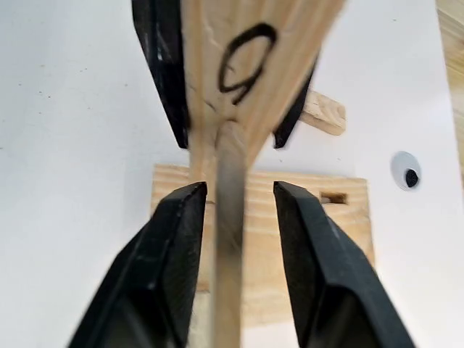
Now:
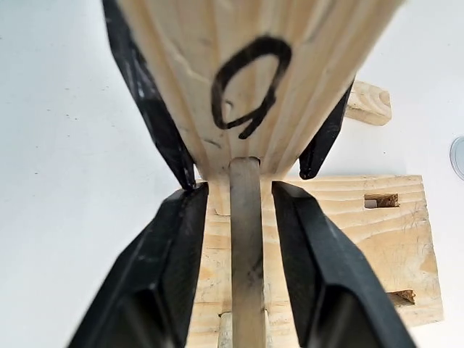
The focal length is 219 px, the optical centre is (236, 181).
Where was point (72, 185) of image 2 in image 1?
[40, 164]
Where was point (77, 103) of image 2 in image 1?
[53, 81]
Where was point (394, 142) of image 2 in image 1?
[346, 150]
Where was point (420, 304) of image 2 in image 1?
hidden
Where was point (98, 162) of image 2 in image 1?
[70, 142]
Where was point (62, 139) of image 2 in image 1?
[33, 116]
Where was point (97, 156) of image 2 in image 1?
[70, 136]
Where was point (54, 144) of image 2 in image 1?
[24, 120]
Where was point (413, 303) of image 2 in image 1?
hidden
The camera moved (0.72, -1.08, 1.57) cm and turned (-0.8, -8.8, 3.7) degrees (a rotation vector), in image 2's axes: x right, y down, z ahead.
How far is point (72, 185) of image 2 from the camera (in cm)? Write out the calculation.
Match in image 1: (40, 164)
Lens distortion: small
With the camera's turn undone = (40, 164) rotated by (0.8, 8.8, -3.7) degrees = (93, 173)
Shift in x = 93 - 72 = 21 px
Pixels from centre = 93 - 236 = -143 px
Depth = (focal length * move right - pixels from centre * move ahead) / shift = (219 * 0.72 - (-143) * 1.57) / 21 = (157.68 - (-224.51)) / 21 = 382.19 / 21 = 18.2 cm
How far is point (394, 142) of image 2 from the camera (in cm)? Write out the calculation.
Match in image 1: (346, 150)
Lens distortion: small
With the camera's turn undone = (346, 150) rotated by (0.8, 8.8, -3.7) degrees = (390, 135)
Shift in y = 135 - 142 = -7 px, too small to triangulate
Estimated depth ≈ 23.4 cm
